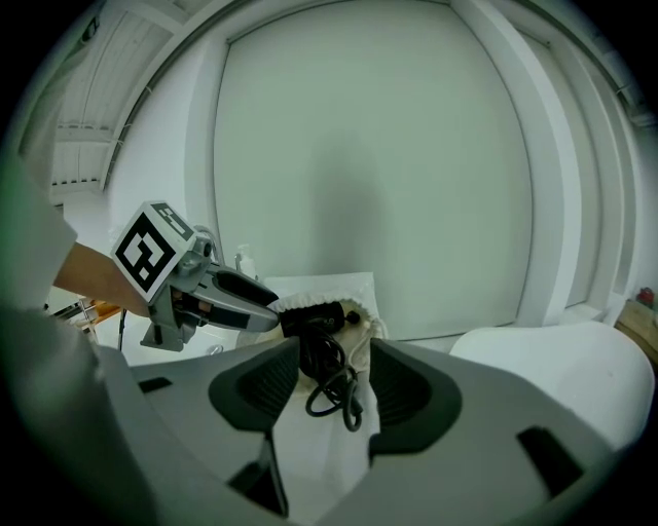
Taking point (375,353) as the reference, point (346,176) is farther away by 440 mm.
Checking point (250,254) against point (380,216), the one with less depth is point (250,254).
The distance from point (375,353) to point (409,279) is 562 mm.
